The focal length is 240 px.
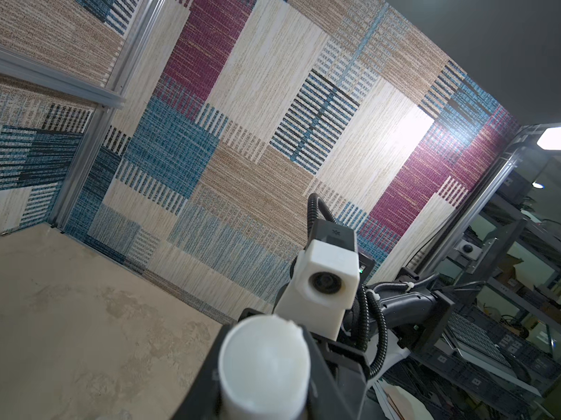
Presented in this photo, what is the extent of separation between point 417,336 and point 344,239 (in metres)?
0.39

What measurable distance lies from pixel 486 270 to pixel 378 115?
1.492ft

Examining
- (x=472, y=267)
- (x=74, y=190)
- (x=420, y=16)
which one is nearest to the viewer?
(x=420, y=16)

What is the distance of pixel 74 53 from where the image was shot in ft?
1.48

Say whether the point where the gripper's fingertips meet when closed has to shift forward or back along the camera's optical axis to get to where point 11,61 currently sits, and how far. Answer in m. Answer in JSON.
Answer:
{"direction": "forward", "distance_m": 0.214}

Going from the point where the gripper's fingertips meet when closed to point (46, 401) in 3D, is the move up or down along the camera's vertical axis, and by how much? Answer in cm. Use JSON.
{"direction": "down", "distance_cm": 22.5}

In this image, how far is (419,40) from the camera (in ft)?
2.04

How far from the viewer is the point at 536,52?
1.715ft

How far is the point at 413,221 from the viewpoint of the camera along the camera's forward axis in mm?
756

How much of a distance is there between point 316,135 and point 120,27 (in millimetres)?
535

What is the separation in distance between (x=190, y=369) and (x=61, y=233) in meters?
0.48

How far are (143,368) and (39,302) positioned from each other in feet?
0.78

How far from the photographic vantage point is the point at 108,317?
50.6 cm

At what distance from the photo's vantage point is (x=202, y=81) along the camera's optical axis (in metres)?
0.61

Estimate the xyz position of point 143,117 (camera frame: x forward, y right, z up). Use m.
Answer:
(0.621, -0.379, 0.240)

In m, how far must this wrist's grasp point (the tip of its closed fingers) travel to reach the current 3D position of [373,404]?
0.04

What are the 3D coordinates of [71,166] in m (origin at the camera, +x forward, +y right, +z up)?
(0.611, -0.581, 0.112)

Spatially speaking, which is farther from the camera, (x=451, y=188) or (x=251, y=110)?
(x=451, y=188)

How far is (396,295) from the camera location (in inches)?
15.96

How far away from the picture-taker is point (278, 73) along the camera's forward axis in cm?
61.7

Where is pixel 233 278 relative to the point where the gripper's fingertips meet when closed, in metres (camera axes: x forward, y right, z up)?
(0.655, -0.147, -0.155)

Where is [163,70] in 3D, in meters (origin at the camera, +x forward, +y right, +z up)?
(0.598, -0.312, 0.349)

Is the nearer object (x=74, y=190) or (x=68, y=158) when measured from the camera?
(x=68, y=158)

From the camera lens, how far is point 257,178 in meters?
0.68

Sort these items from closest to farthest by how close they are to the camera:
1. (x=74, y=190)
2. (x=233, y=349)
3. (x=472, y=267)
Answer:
(x=233, y=349) → (x=74, y=190) → (x=472, y=267)

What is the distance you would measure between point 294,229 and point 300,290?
560mm

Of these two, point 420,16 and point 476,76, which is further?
point 476,76
